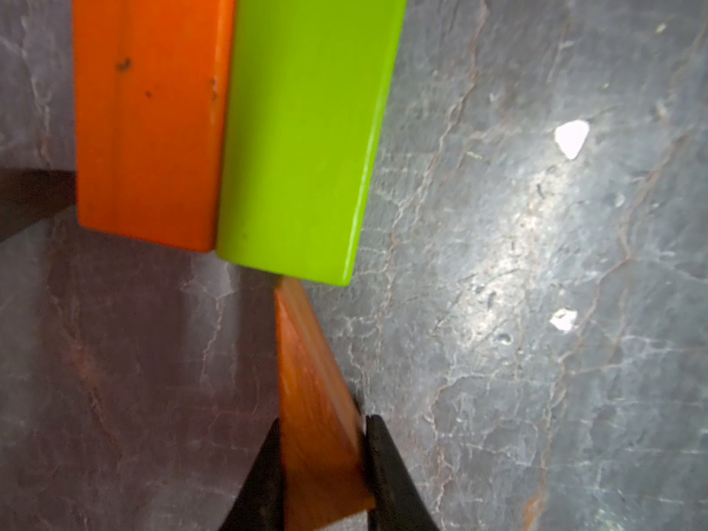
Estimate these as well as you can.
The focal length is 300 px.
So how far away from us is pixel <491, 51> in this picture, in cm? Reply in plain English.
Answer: The estimated depth of pixel <491, 51> from the camera is 7.9 cm.
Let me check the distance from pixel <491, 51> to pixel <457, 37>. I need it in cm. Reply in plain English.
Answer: The segment joining pixel <491, 51> and pixel <457, 37> has a length of 0.9 cm.
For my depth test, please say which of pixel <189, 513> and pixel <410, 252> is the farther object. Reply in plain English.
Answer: Checking pixel <189, 513> against pixel <410, 252>, the farther from the camera turns out to be pixel <189, 513>.
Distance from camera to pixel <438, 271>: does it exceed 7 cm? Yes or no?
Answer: Yes.
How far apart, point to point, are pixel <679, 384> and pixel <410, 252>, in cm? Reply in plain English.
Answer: From pixel <679, 384> to pixel <410, 252> it is 9.1 cm.
